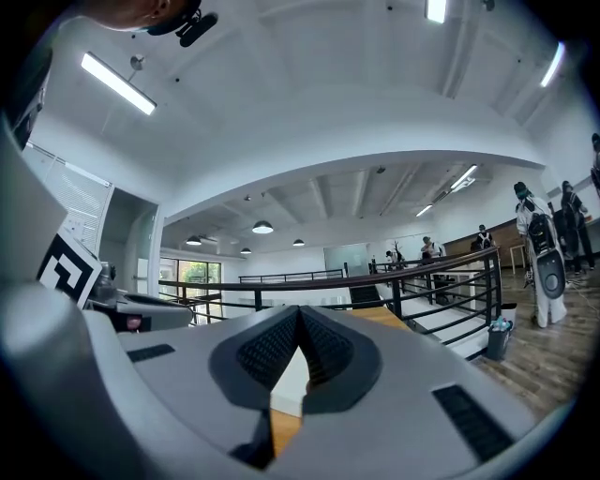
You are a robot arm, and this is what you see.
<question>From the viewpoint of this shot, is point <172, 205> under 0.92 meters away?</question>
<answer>Nope.</answer>
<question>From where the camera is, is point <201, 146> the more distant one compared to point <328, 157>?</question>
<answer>Yep.</answer>
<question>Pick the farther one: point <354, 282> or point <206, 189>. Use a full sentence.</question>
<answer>When point <354, 282> and point <206, 189> are compared by camera distance, the farther is point <206, 189>.</answer>
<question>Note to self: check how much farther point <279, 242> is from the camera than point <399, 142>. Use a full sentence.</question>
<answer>The front-to-back separation from point <399, 142> back to point <279, 242> is 6.1 meters.</answer>
